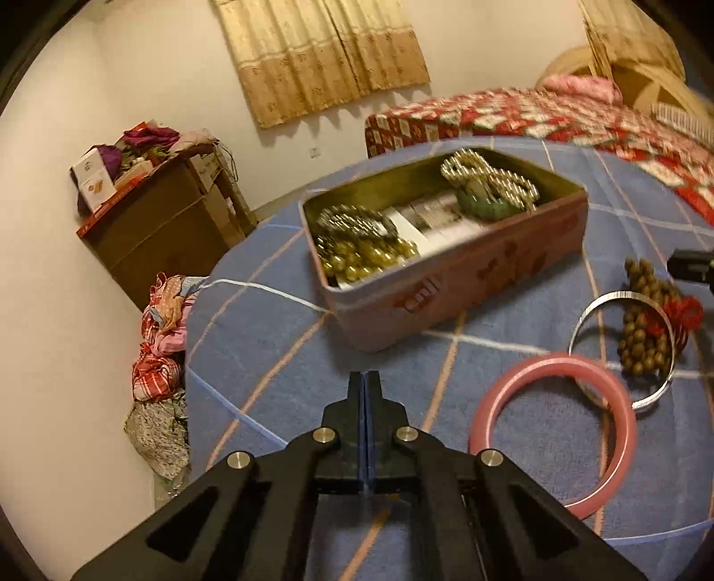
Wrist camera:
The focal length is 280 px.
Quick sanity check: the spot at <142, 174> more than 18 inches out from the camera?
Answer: Yes.
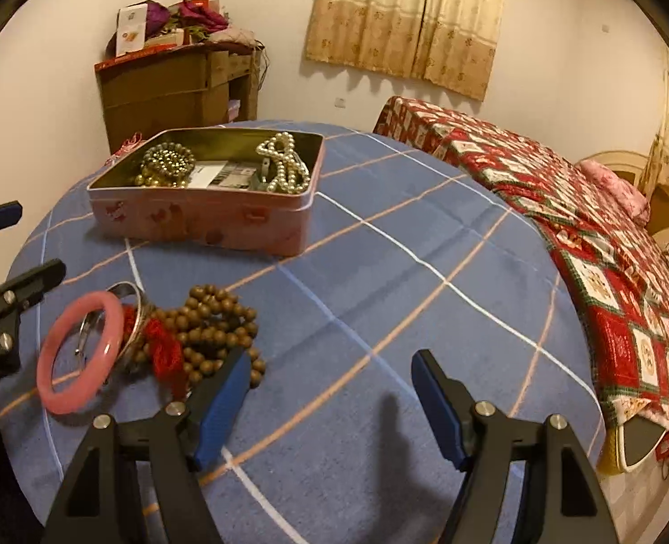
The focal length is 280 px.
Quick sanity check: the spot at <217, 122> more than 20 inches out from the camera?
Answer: Yes.
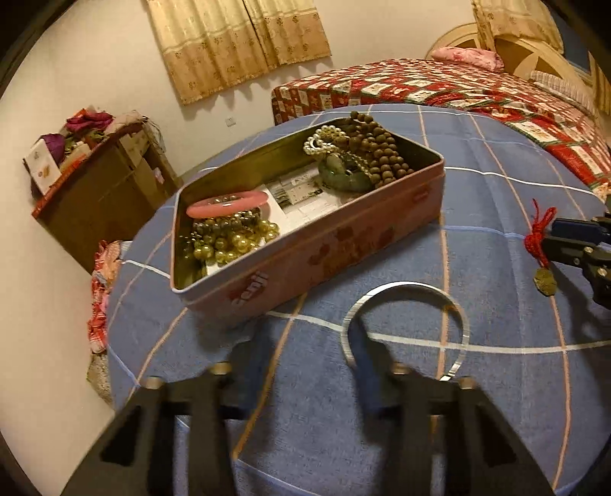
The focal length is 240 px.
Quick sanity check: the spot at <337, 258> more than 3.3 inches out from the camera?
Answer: Yes.
